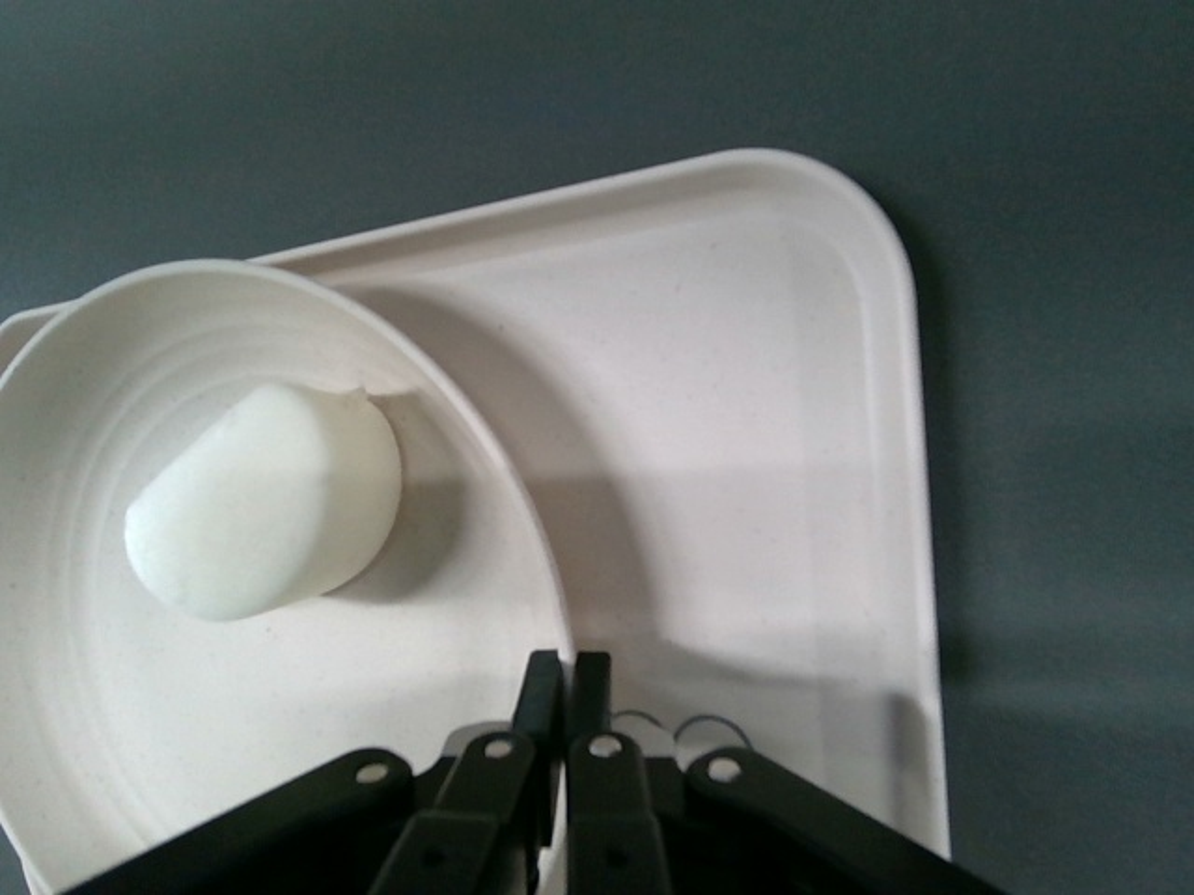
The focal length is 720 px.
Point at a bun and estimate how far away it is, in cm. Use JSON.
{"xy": [262, 502], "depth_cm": 15.1}
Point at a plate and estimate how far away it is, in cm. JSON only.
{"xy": [280, 765], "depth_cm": 20.2}
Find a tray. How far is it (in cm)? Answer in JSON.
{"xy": [765, 467], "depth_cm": 15.3}
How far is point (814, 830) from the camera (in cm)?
9.5
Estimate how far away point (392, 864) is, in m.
0.085
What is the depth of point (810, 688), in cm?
15.3
